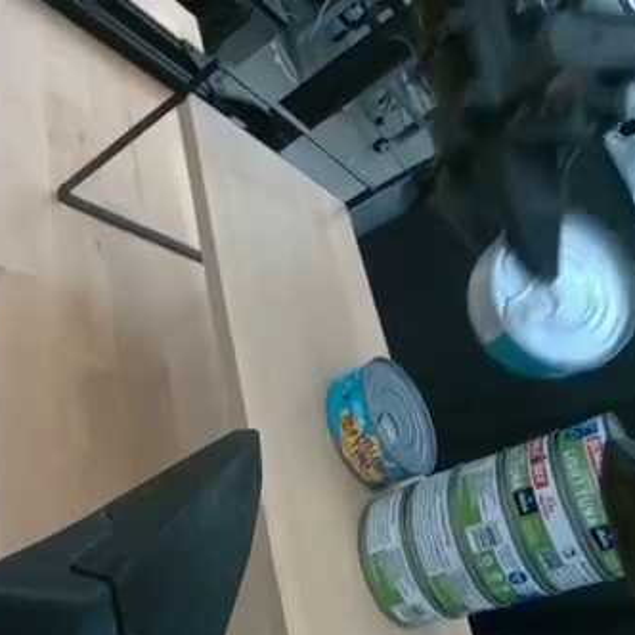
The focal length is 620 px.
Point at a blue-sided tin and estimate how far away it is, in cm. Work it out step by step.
Pixel: (379, 419)
Endpoints: (358, 370), (401, 478)
Size in pixels = √((401 − 358)² + (478 − 370)²) = 116 px
True size ≈ 7.5 cm
Distance from the camera = focal length × true size / size in pixels = 620 × 7.5 / 116 = 40.1 cm
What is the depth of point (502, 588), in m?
0.326
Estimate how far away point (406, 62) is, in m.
1.920
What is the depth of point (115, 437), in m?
0.437
